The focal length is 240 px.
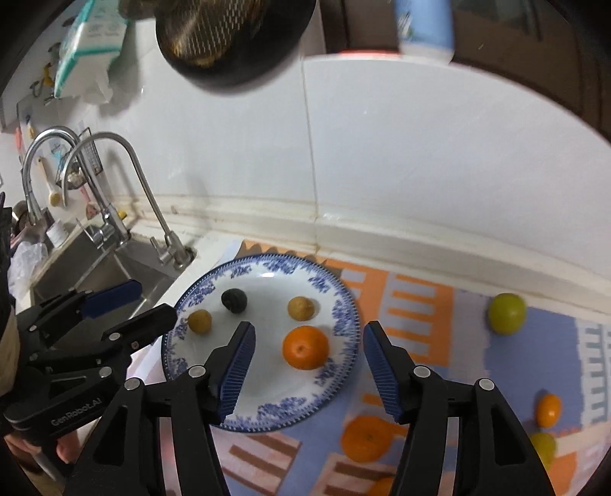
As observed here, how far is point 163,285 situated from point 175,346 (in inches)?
5.96

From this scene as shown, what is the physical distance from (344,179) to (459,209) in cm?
14.1

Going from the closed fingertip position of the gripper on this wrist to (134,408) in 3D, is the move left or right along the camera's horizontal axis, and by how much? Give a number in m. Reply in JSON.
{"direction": "left", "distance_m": 0.055}

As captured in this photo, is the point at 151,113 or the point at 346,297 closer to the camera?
the point at 346,297

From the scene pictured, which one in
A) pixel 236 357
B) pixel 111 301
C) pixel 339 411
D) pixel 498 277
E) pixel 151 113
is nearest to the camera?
pixel 236 357

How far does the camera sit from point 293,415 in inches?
6.49

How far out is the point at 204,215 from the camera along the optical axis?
38.8 centimetres

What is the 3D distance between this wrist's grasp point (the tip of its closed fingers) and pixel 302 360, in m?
0.075

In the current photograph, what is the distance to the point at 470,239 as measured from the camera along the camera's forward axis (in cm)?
23.9

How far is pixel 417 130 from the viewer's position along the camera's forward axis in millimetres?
188

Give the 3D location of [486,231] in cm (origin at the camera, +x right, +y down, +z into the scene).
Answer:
(21.4, -3.8, 22.4)

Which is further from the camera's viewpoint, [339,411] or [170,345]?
[170,345]

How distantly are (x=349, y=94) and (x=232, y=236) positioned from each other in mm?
279

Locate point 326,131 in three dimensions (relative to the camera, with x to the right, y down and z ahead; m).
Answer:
(0.019, -0.143, 0.228)

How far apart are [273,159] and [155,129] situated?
0.249 meters

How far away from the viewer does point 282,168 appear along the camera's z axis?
28.3 cm

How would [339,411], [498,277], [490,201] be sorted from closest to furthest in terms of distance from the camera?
[339,411] → [490,201] → [498,277]

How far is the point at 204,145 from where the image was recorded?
29.7 centimetres

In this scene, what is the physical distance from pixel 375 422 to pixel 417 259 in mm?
204

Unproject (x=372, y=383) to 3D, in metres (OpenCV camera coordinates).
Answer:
(0.058, 0.110, 0.190)

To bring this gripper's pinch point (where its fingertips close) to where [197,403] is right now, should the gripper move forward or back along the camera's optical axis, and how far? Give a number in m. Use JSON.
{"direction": "back", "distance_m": 0.071}

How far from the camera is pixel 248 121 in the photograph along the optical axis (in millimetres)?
248

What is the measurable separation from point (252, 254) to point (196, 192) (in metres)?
0.174

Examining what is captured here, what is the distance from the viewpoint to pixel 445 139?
0.597ft

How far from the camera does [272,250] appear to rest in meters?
0.325

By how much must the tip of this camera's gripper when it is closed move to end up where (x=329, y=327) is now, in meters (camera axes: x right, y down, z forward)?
(0.020, 0.028, 0.101)
